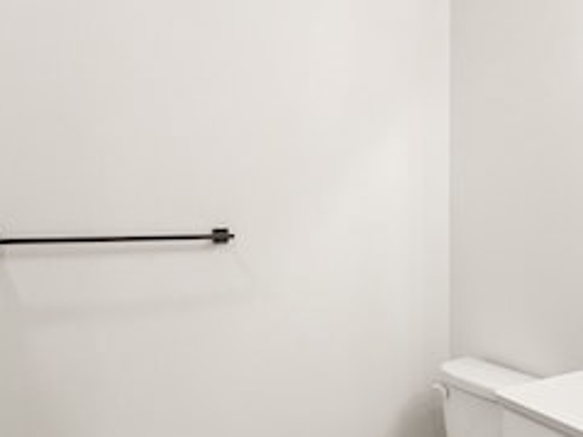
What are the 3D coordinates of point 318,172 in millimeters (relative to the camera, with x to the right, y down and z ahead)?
(112, -155, 2000)

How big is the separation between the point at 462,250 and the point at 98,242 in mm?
1199

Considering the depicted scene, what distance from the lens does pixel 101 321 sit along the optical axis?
1775 mm

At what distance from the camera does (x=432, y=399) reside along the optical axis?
218 cm

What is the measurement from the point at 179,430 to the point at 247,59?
113 cm

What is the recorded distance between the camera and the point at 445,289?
220cm

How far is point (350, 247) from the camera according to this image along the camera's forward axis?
206 cm

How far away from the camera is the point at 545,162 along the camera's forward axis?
5.68ft

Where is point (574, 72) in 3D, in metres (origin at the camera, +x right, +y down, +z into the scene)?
(0.84, -0.43, 1.62)

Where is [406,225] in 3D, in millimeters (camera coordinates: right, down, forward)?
(438, 27, 2136)

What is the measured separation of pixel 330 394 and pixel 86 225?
93 centimetres

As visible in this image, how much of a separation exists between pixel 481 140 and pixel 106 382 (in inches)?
54.8

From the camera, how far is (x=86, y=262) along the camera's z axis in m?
1.76

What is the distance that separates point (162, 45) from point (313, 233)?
727mm

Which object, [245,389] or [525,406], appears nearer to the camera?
[525,406]

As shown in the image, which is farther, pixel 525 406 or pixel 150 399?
pixel 150 399

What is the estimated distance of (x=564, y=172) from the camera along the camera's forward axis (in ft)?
5.44

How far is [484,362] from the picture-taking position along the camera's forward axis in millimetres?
1965

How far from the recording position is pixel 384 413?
210cm

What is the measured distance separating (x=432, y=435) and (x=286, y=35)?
1522mm
